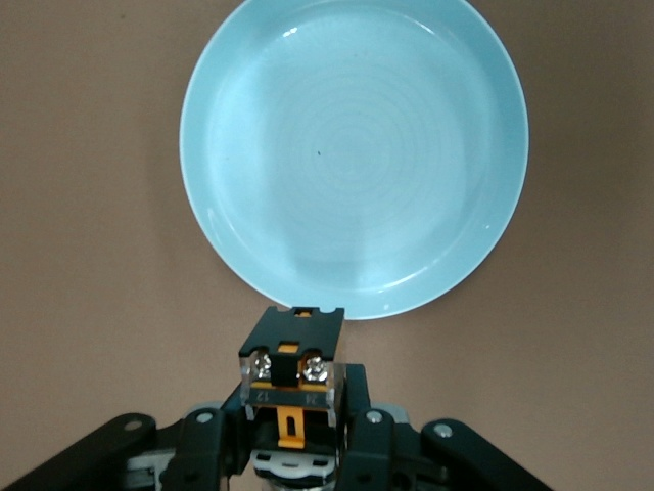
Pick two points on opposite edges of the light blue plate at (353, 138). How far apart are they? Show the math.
Physical size ≈ 18.3 cm
Opposite edges: (182, 159), (526, 159)
Apparent size = 526 - 182 = 344 px
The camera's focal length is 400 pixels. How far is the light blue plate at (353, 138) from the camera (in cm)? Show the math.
Depth = focal length · physical size / apparent size = 400 · 18.3 / 344 = 21.3 cm
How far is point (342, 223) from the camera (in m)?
0.23
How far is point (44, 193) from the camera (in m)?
0.23
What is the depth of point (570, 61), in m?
0.22
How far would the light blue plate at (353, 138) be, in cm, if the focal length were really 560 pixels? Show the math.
Depth = focal length · physical size / apparent size = 560 · 18.3 / 344 = 29.8 cm
